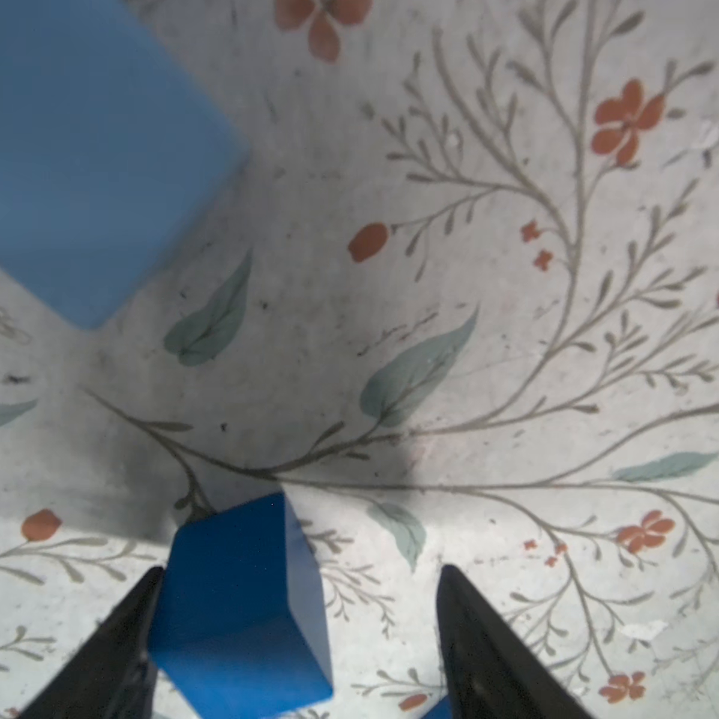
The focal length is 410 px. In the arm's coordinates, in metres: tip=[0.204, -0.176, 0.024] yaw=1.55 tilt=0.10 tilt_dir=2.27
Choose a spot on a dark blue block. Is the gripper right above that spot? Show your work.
Dark blue block: pixel (238, 637)
Going straight down, the gripper lands at: (298, 593)
Error right in the picture ≈ -0.012 m
Error up in the picture ≈ 0.010 m, after correcting for the viewing angle (in raw pixels, the point is below the landing spot)
Picture right, in the arm's axes = (cos(yaw), sin(yaw)) = (cos(1.55), sin(1.55)) = (0.021, 1.000)
Picture up, in the arm's axes = (-sin(yaw), cos(yaw)) = (-1.000, 0.021)
Move = error right · picture right + error up · picture up = -0.012 · (0.021, 1.000) + 0.010 · (-1.000, 0.021) = (-0.010, -0.012) m
New position = tip + move = (0.204, -0.176) + (-0.010, -0.012) = (0.194, -0.188) m
Distance to move = √((-0.010)² + (-0.012)²) = 0.016 m
Lined up (within 0.02 m)? 0.016 < 0.02, so yes
